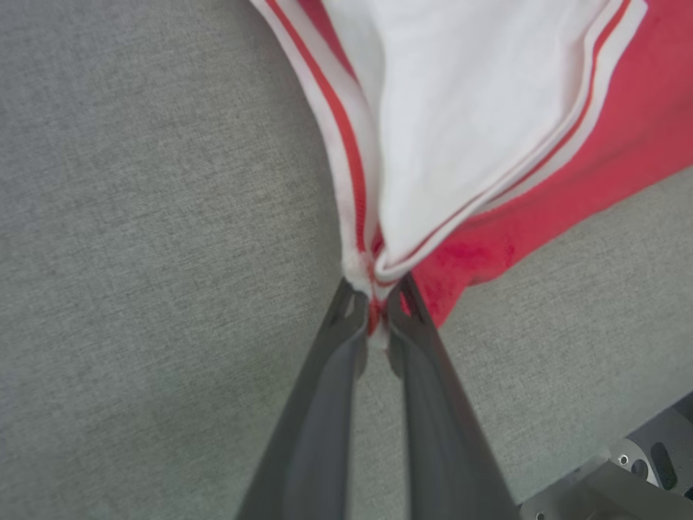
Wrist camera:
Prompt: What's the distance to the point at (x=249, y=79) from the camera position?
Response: ~5.3 inches.

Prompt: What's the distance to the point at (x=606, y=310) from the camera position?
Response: ~6.2 inches.

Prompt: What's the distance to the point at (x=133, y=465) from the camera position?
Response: ~5.2 inches.

